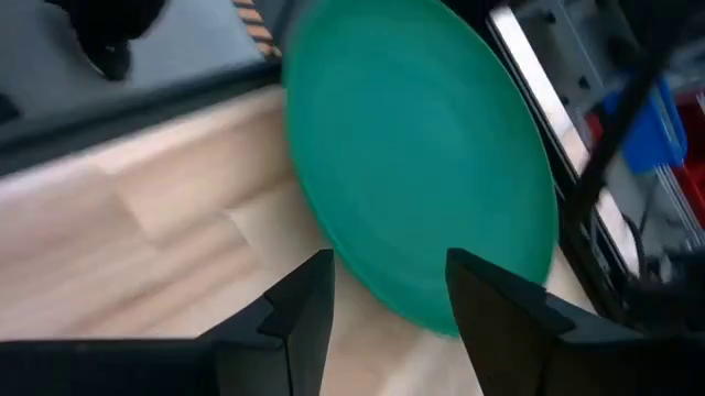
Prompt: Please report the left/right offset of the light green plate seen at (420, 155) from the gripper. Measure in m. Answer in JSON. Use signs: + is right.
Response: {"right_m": 0.035}

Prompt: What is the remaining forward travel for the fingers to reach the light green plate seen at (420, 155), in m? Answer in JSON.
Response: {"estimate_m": 0.150}

